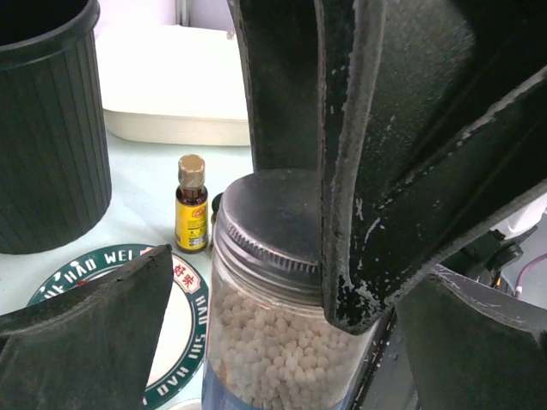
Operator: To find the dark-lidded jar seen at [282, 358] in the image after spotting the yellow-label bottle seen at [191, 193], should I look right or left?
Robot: right
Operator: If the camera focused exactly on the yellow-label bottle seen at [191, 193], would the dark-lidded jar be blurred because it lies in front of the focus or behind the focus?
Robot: in front of the focus
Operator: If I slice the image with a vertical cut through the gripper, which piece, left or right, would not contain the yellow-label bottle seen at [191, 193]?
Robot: right
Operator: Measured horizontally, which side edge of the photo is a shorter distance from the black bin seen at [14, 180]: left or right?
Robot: left
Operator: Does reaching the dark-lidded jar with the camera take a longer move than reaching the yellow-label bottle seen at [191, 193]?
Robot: no
